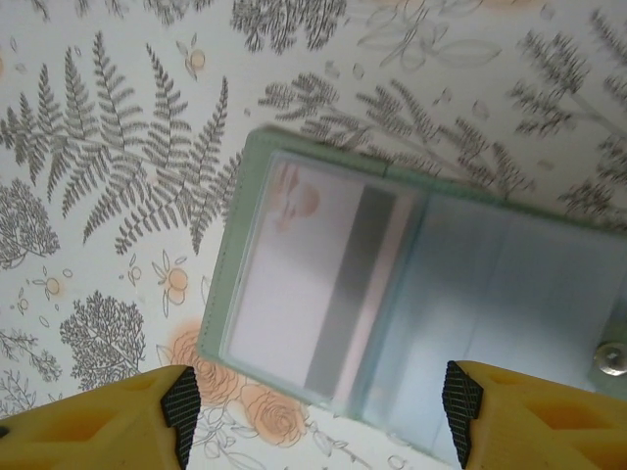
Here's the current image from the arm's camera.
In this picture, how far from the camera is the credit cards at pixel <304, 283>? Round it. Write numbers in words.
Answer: fifteen centimetres
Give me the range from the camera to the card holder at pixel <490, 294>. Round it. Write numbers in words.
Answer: thirteen centimetres
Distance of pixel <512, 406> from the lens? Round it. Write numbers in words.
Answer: seven centimetres
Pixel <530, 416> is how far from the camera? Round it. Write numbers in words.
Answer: six centimetres
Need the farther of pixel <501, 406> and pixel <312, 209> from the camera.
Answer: pixel <312, 209>
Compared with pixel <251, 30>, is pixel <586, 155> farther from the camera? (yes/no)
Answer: no
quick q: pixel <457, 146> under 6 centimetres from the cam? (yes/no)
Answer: no
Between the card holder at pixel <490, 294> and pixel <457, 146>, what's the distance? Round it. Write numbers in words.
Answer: five centimetres
